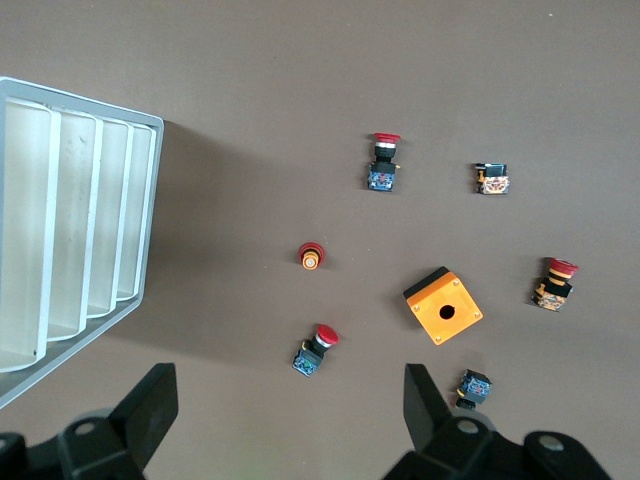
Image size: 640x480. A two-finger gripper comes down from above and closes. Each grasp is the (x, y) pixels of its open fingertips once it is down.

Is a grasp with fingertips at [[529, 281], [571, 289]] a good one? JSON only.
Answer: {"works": true}

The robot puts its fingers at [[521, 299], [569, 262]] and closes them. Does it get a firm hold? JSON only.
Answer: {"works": false, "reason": "slips"}

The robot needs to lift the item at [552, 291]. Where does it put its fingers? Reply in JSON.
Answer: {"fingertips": [[527, 282], [574, 283]]}

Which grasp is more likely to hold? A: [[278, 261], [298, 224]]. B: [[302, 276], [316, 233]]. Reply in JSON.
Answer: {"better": "B", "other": "misses"}

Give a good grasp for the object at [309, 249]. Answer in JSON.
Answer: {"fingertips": [[293, 250], [327, 257]]}

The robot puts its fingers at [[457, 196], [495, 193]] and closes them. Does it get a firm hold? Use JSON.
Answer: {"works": false, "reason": "finger_hits_object"}

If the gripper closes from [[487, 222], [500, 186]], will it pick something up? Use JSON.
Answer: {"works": false, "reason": "finger_hits_object"}

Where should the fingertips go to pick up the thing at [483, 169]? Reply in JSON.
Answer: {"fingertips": [[487, 150], [492, 203]]}

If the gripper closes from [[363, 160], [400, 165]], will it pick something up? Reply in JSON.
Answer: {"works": true}

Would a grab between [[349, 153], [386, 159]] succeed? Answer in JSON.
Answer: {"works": false, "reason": "finger_hits_object"}

